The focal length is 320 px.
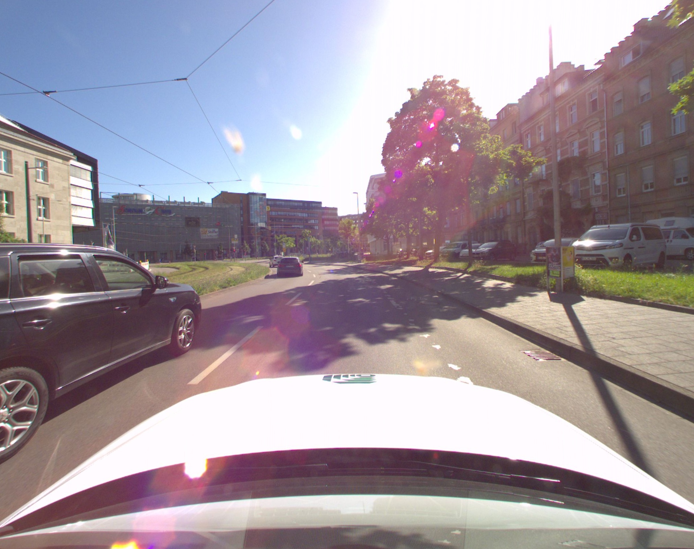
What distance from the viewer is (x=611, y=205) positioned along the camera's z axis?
27.7 m

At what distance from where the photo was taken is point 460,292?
1052cm

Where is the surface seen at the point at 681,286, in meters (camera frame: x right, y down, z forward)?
(7.48, 0.26, 7.35)

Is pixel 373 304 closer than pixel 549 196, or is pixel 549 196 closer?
pixel 373 304

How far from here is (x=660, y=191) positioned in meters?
23.4

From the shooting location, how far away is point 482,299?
8995 mm

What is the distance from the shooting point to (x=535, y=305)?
7.43m

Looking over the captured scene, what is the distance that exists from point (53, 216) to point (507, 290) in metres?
40.2

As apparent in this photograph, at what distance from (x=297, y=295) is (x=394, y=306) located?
426 centimetres

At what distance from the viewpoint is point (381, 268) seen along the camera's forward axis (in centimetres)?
2619

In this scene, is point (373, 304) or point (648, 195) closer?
point (373, 304)

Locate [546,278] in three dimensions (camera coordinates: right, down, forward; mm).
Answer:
(5842, 88, 9548)

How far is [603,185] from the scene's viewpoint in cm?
2826

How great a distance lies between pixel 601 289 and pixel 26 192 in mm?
41401

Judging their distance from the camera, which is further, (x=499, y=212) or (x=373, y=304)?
(x=499, y=212)

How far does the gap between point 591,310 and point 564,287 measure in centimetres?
290

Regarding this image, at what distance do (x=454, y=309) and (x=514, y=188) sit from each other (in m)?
41.3

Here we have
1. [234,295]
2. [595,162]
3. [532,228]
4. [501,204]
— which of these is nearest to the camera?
[234,295]

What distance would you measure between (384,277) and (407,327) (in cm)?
1336

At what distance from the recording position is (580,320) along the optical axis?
574 centimetres

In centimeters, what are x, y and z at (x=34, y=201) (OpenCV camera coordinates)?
(-2872, -665, 2915)

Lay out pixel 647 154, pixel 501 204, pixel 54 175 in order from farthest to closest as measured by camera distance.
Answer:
pixel 501 204, pixel 54 175, pixel 647 154

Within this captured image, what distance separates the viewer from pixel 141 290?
430cm
